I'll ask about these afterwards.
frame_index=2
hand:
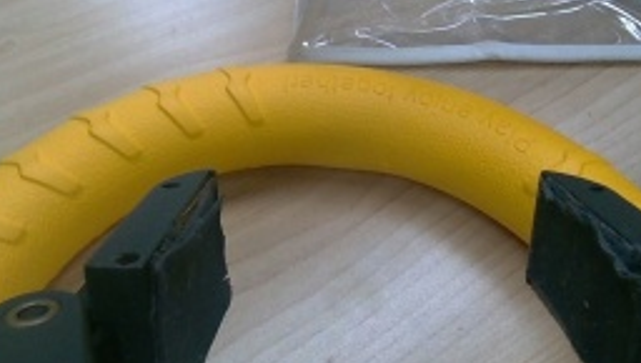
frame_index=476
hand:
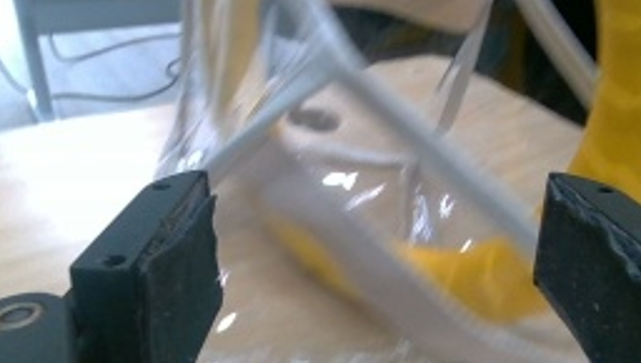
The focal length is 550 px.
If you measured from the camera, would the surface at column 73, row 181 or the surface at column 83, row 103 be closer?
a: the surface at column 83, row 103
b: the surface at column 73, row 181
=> b
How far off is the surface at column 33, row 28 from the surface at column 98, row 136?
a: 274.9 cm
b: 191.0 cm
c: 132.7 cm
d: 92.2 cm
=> c
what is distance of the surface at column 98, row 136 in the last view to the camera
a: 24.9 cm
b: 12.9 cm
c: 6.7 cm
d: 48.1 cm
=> d
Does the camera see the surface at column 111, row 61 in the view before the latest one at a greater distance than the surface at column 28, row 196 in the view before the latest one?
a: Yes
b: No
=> a
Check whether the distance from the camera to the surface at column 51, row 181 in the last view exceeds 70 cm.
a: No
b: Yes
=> a
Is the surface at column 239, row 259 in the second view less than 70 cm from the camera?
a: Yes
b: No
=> a
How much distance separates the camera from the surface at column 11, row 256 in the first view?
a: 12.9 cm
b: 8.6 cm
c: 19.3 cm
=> c
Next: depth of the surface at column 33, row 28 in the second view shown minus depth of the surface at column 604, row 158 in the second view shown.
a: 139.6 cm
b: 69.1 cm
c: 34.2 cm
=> a
